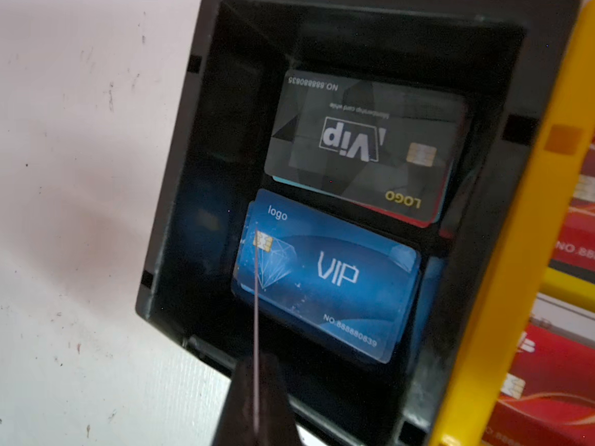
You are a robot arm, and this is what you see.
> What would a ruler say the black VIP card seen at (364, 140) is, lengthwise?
roughly 86 mm
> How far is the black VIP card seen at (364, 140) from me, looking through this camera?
roughly 166 mm
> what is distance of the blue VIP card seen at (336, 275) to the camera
roughly 174 mm
